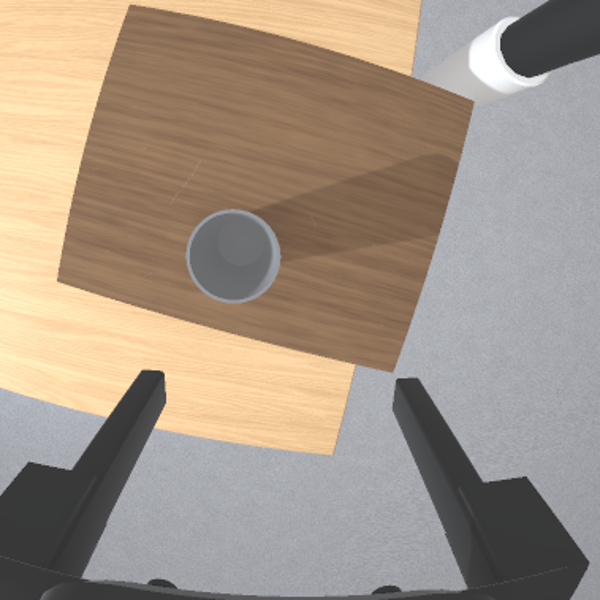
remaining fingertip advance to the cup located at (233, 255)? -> About 32.6 centimeters.
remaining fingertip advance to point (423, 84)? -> About 34.3 centimeters.
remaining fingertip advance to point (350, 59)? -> About 34.0 centimeters.
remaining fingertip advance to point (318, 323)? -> About 33.1 centimeters.
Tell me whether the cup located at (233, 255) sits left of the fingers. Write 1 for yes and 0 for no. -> 1
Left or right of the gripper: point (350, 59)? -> My answer: right.
